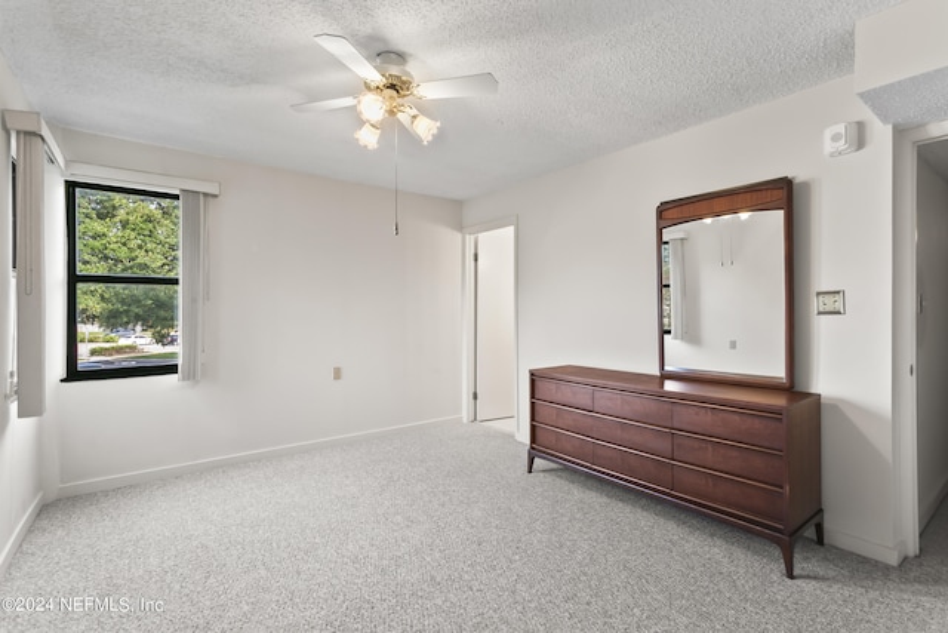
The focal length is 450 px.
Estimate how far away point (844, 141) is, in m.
2.25
